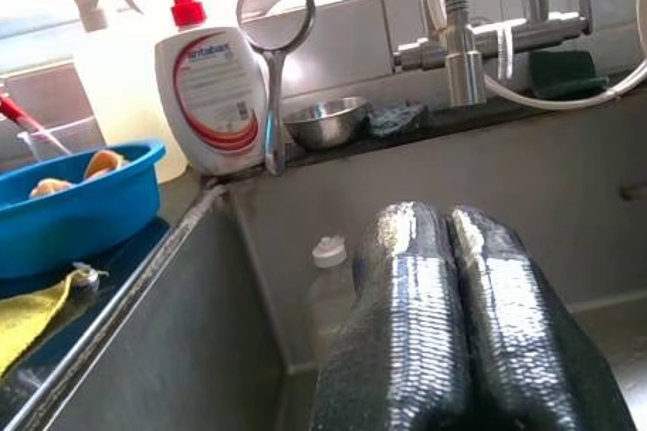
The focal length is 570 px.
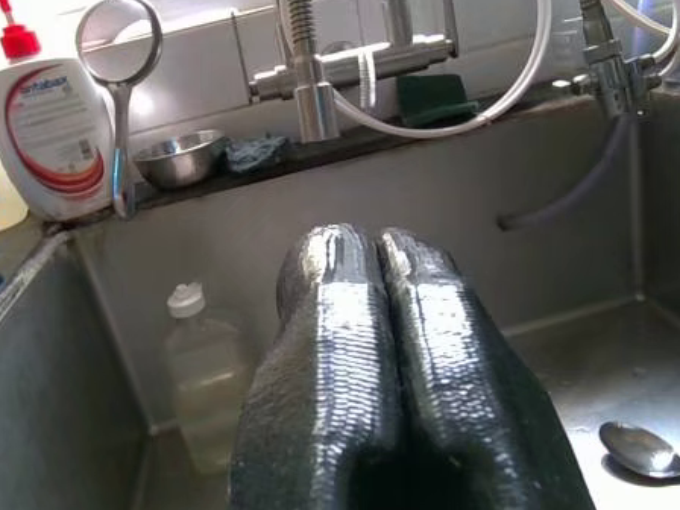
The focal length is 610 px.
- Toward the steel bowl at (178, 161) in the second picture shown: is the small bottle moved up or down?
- Up
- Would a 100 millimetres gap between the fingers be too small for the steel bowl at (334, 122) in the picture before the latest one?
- No
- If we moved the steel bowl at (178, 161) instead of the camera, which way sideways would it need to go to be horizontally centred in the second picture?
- Right
